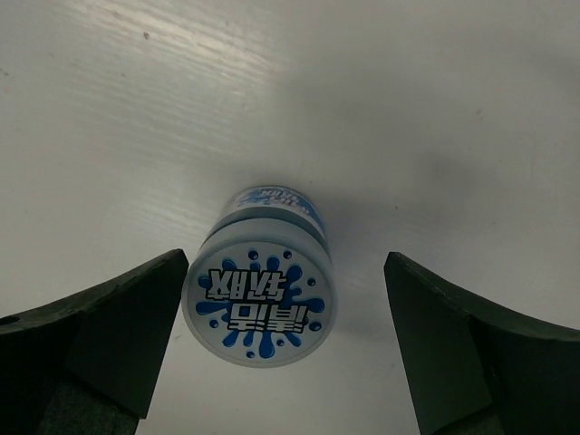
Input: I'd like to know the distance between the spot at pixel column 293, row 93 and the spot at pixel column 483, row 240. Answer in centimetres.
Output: 14.0 centimetres
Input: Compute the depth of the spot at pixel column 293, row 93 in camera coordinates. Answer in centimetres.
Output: 18.2 centimetres
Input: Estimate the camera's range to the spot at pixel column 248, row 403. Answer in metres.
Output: 0.251 metres
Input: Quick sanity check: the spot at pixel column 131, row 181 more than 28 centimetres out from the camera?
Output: Nope
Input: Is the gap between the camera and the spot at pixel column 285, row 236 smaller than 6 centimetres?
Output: Nope
